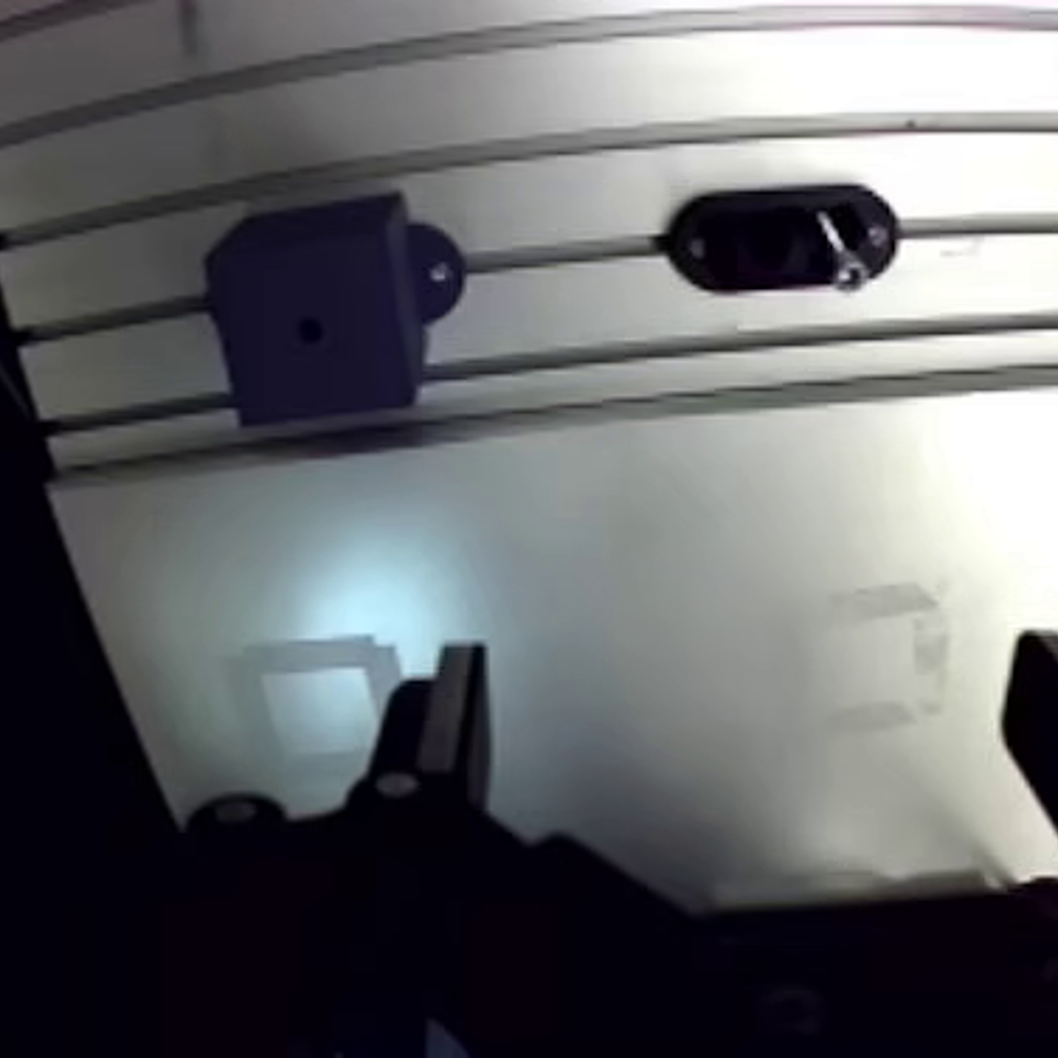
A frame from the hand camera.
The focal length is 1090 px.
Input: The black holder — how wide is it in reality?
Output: 0.046 m
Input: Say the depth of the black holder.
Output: Around 0.455 m.
